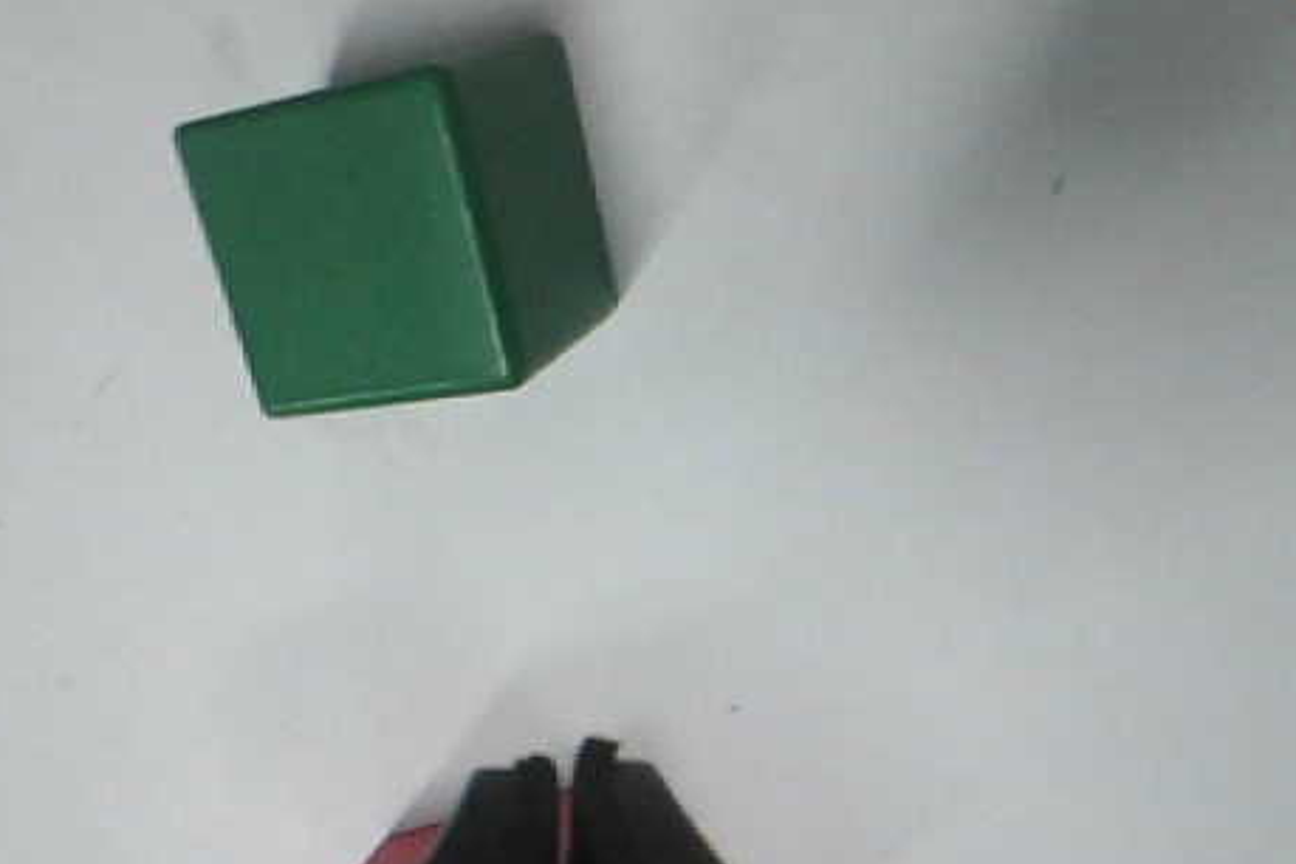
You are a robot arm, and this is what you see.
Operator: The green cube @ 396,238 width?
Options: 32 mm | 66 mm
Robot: 66 mm
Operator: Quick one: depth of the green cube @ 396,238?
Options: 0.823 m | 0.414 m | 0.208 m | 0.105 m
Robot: 0.208 m
